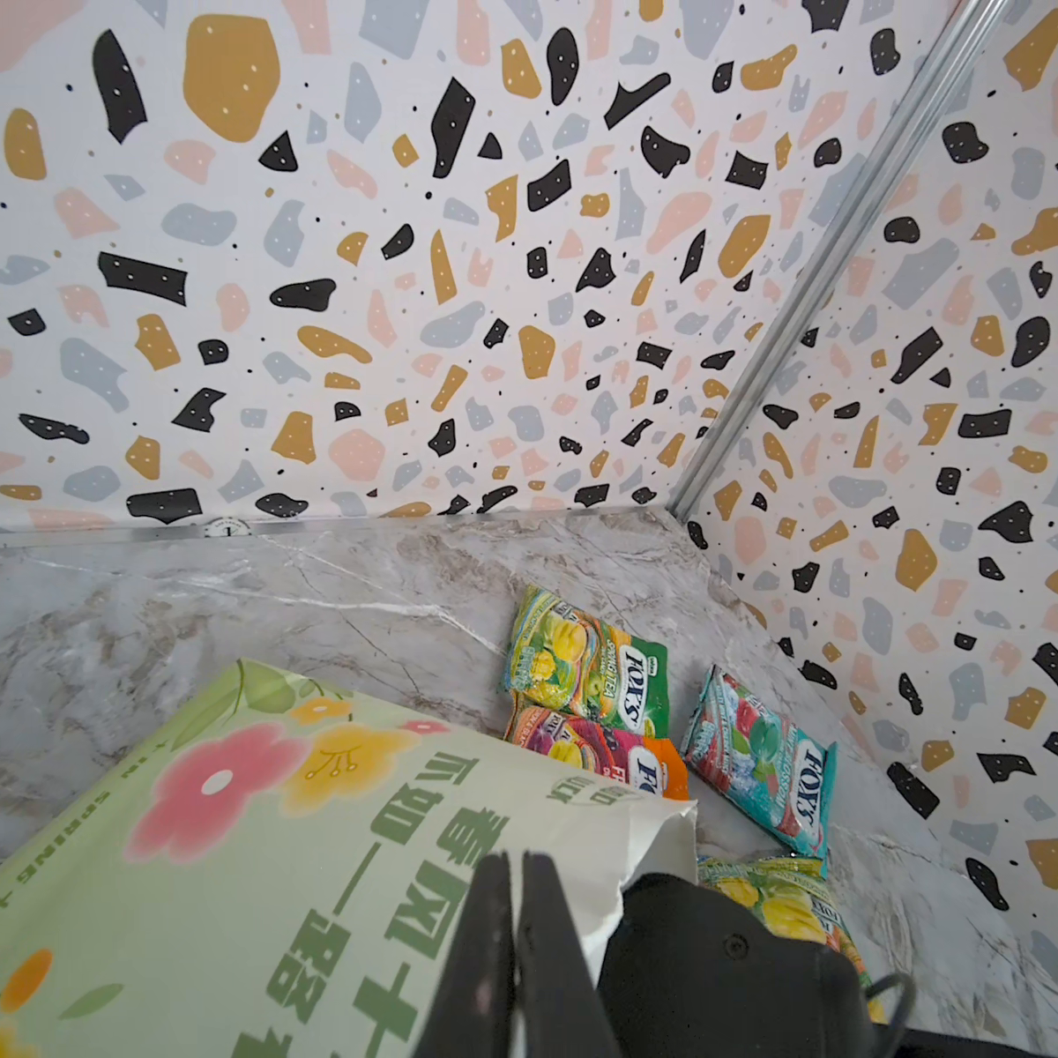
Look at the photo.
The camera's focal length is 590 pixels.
How wide is the bag @ (756, 758) from the gripper's point of view? Tell me briefly.
My estimate is 14.9 centimetres.
Quick one: depth of the bag @ (756, 758)? Tell me briefly.
53.5 centimetres.
